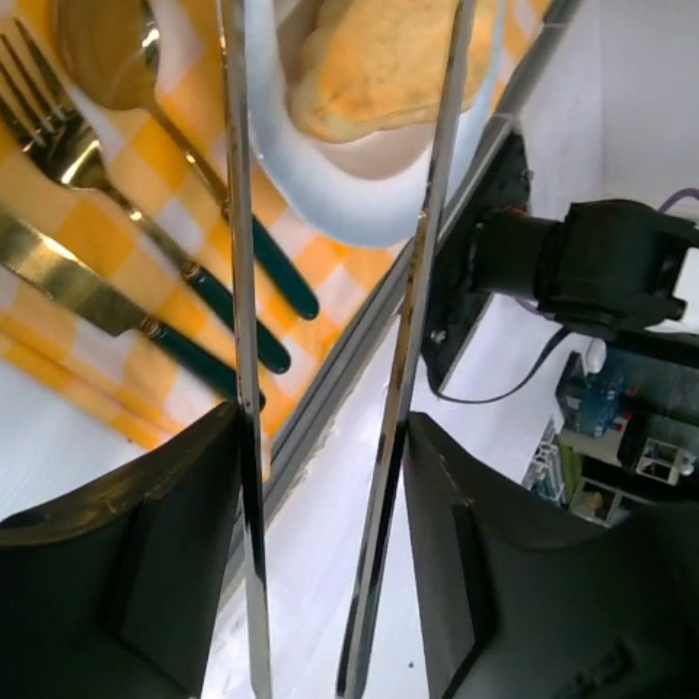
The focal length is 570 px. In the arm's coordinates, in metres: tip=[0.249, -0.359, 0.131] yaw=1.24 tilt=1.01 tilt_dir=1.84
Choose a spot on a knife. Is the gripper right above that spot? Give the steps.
Knife: pixel (10, 241)
Spot straight below the gripper: (93, 331)
Gap right in the picture ≈ -0.023 m
Gap up in the picture ≈ 0.036 m
Picture right, in the arm's axes = (cos(yaw), sin(yaw)) = (cos(1.24), sin(1.24)) = (0.325, 0.946)
Picture up, in the arm's axes = (-sin(yaw), cos(yaw)) = (-0.946, 0.325)
Move = gap right × picture right + gap up × picture up = -0.023 × (0.325, 0.946) + 0.036 × (-0.946, 0.325) = (-0.042, -0.010) m
New position = tip + move = (0.249, -0.359) + (-0.042, -0.010) = (0.207, -0.369) m
Length of the move = √((-0.042)² + (-0.010)²) = 0.043 m
Lined up (within 0.02 m)? 0.043 ≥ 0.02, so no
